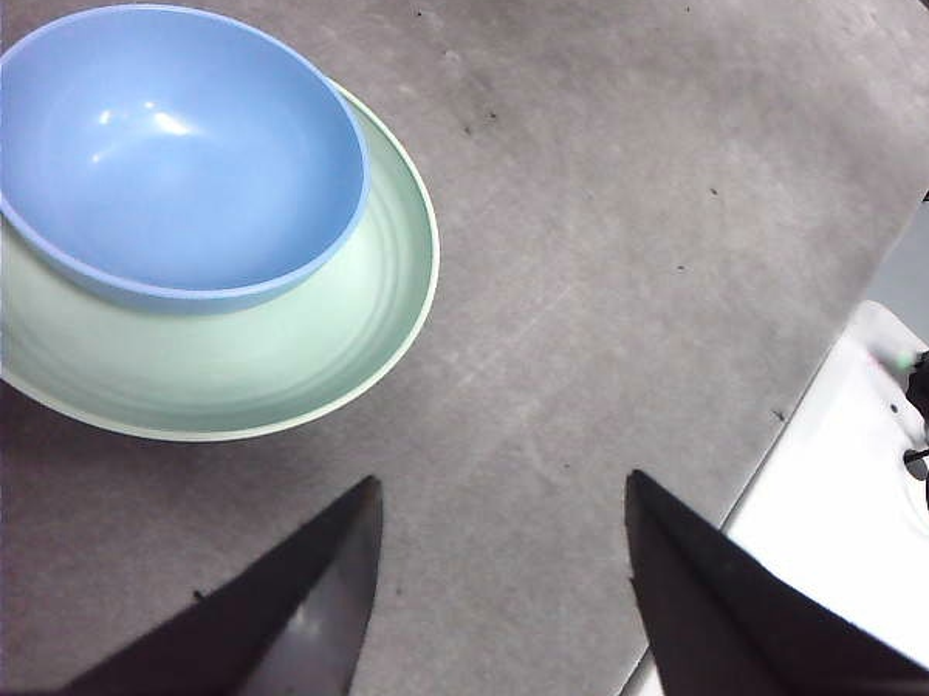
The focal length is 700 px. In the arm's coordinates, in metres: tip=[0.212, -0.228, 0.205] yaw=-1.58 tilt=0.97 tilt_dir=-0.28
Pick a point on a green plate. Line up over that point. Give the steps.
Green plate: at (263, 370)
Where the gripper would land: (336, 645)
Gap right in the image ≈ -0.046 m
Gap up in the image ≈ 0.097 m
Image right, in the arm's axes = (cos(yaw), sin(yaw)) = (cos(-1.58), sin(-1.58)) = (-0.009, -1.000)
Image up, in the arm's axes = (-sin(yaw), cos(yaw)) = (1.000, -0.009)
Move = gap right × image right + gap up × image up = -0.046 × (-0.009, -1.000) + 0.097 × (1.000, -0.009) = (0.097, 0.045) m
Target = tip + move = (0.212, -0.228) + (0.097, 0.045) = (0.309, -0.183) m
Length of the move = √(0.097² + 0.045²) = 0.107 m
Already lined up (within 0.02 m)? 0.107 ≥ 0.02, so no
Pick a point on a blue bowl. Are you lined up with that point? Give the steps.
Blue bowl: at (183, 161)
Where the gripper would land: (336, 645)
Gap right in the image ≈ -0.095 m
Gap up in the image ≈ 0.181 m
Image right, in the arm's axes = (cos(yaw), sin(yaw)) = (cos(-1.58), sin(-1.58)) = (-0.009, -1.000)
Image up, in the arm's axes = (-sin(yaw), cos(yaw)) = (1.000, -0.009)
Move = gap right × image right + gap up × image up = -0.095 × (-0.009, -1.000) + 0.181 × (1.000, -0.009) = (0.182, 0.093) m
Target = tip + move = (0.212, -0.228) + (0.182, 0.093) = (0.394, -0.135) m
Length of the move = √(0.182² + 0.093²) = 0.204 m
Lined up (within 0.02 m)? 0.204 ≥ 0.02, so no
